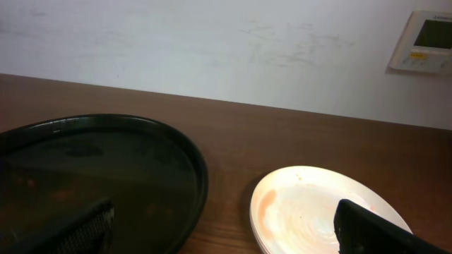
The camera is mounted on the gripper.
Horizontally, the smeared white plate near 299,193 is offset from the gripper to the right.
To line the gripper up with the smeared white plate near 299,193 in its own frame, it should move 110 mm right and 160 mm down.
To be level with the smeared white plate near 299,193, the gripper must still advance 195 mm.
